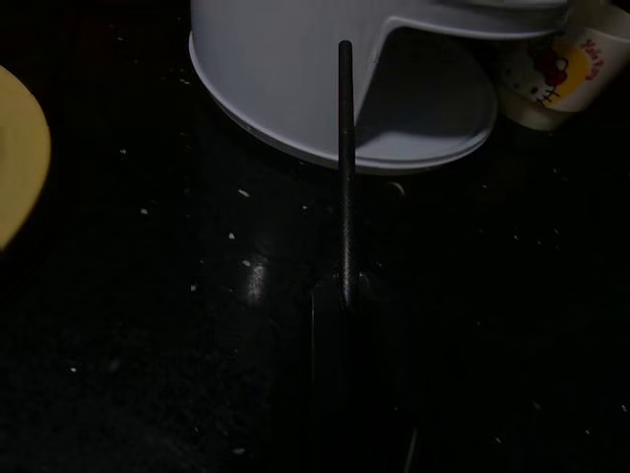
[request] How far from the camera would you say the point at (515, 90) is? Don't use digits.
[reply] Thirty-two centimetres.
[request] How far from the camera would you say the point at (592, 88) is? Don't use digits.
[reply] Thirty centimetres.
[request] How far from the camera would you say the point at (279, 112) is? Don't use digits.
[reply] Twenty-three centimetres.
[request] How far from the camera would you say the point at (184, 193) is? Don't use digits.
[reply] Twenty-one centimetres.
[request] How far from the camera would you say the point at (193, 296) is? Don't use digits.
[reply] Eighteen centimetres.
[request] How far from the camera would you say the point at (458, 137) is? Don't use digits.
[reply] Twenty-seven centimetres.
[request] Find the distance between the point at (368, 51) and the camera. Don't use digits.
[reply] Eighteen centimetres.
